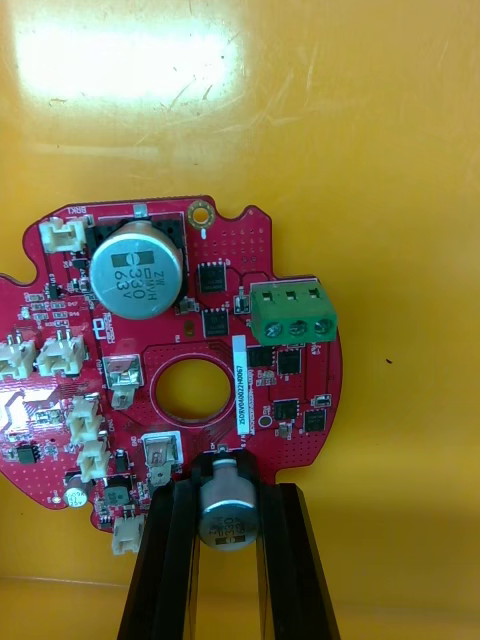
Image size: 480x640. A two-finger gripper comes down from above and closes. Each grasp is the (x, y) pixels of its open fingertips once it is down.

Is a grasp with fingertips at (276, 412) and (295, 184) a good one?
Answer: Yes

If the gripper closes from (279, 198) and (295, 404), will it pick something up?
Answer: Yes

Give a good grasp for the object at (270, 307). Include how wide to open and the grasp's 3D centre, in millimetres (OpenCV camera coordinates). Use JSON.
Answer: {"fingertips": [[287, 241], [287, 372]], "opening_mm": 33, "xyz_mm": [14, 0, 94]}

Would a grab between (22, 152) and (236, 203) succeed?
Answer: No

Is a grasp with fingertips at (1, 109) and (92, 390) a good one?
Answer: No

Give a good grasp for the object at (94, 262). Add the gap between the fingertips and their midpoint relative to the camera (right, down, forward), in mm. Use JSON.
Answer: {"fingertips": [[77, 351], [187, 137]], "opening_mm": 55, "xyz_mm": [-23, -13, 87]}

